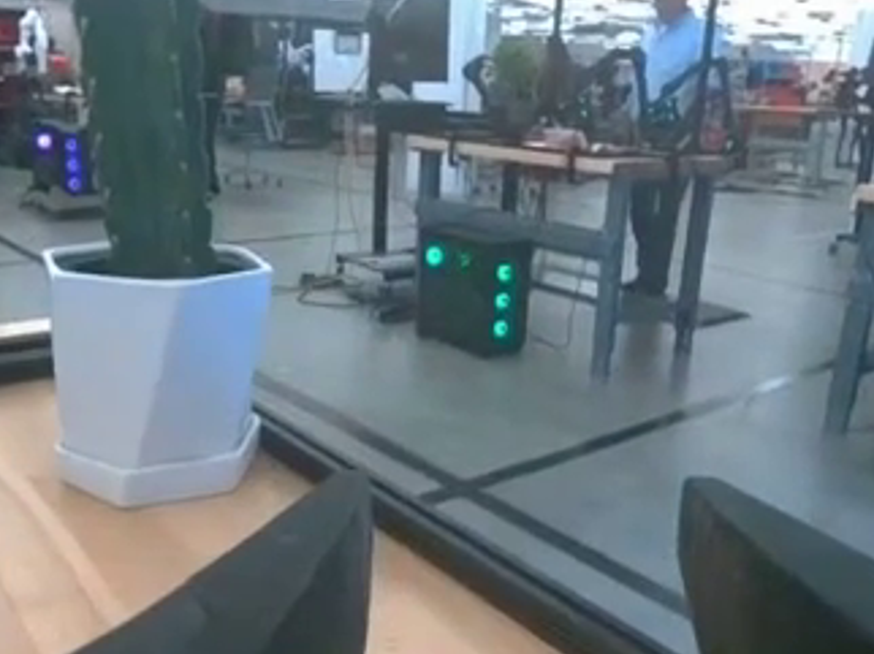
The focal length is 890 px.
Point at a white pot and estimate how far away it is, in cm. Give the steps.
Position in the image: (158, 340)
Endpoints: (55, 374), (253, 374)
Apparent size = 253 - 55 = 198 px
Physical size ≈ 11.6 cm
Depth = focal length × physical size / apparent size = 890 × 11.6 / 198 = 52.1 cm
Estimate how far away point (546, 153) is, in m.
3.333
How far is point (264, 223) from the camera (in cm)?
412.6
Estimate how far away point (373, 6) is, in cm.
352.2
